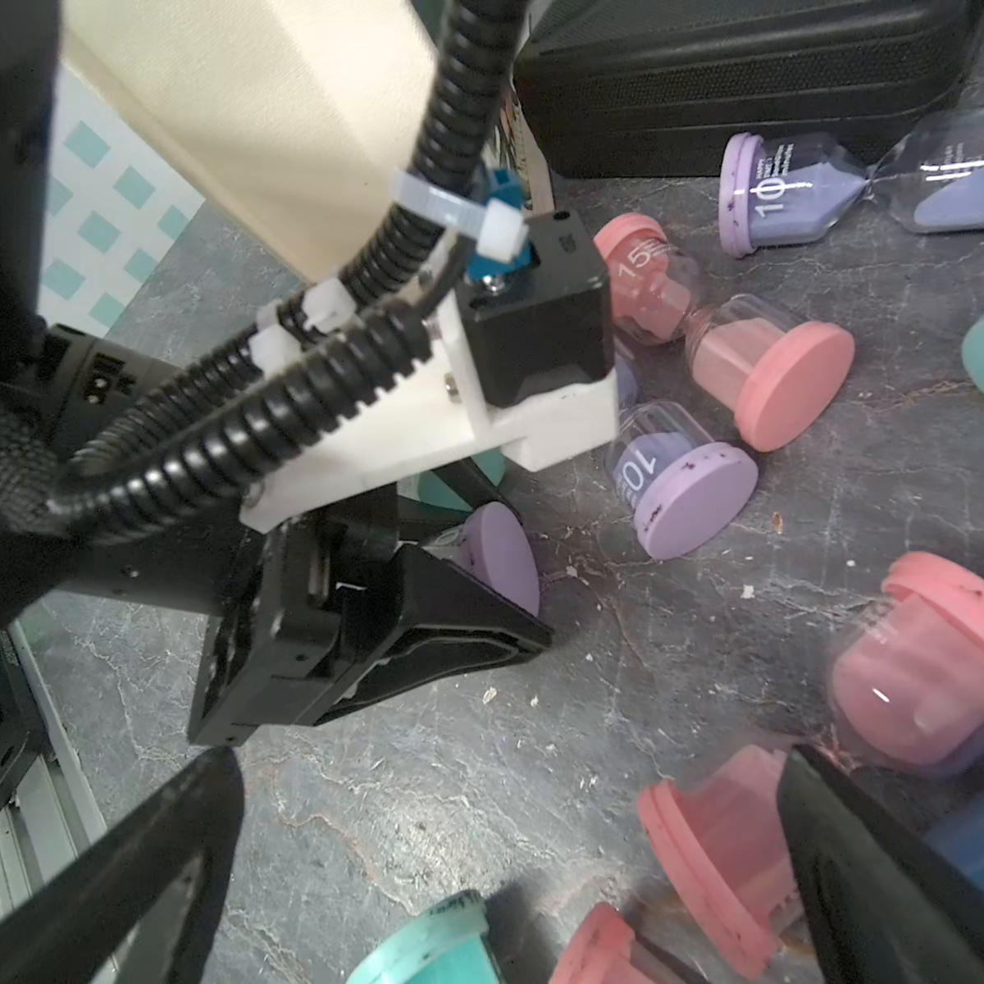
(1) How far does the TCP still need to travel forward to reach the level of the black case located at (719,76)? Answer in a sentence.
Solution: The forward distance from the fingertips along the gripper's pointing direction to the black case located at (719,76) is 20.8 cm.
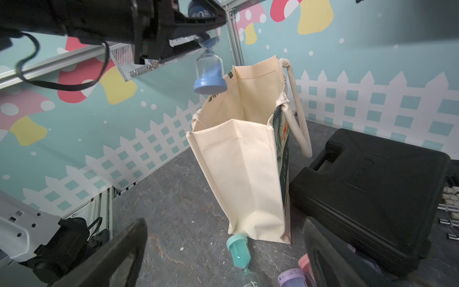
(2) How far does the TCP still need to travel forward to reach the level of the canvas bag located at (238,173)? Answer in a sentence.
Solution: The forward distance from the fingertips along the gripper's pointing direction to the canvas bag located at (238,173) is 15.3 cm.
